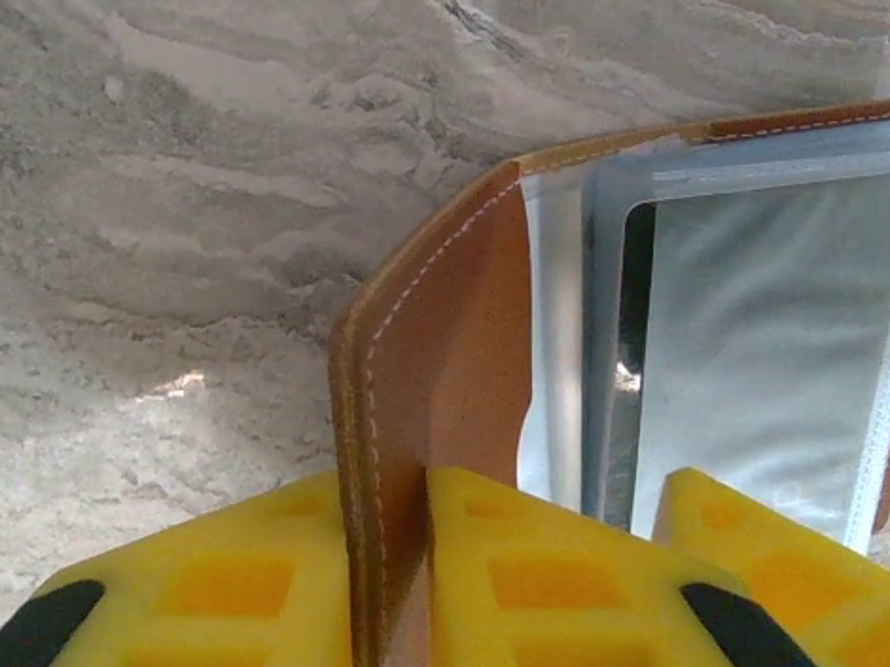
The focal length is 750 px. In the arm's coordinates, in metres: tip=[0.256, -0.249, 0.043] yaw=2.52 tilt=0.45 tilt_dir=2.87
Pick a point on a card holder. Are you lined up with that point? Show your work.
Card holder: pixel (455, 338)
Going straight down, the gripper lands at: (315, 400)
Gap right in the picture ≈ 0.015 m
Gap up in the picture ≈ 0.015 m
Picture right, in the arm's axes = (cos(yaw), sin(yaw)) = (cos(2.52), sin(2.52)) = (-0.813, 0.582)
Picture up, in the arm's axes = (-sin(yaw), cos(yaw)) = (-0.582, -0.813)
Move = gap right * picture right + gap up * picture up = 0.015 * (-0.813, 0.582) + 0.015 * (-0.582, -0.813) = (-0.021, -0.003) m
New position = tip + move = (0.256, -0.249) + (-0.021, -0.003) = (0.235, -0.252) m
Length of the move = sqrt((-0.021)^2 + (-0.003)^2) = 0.021 m
Lined up (within 0.02 m)? 0.021 >= 0.02, so no
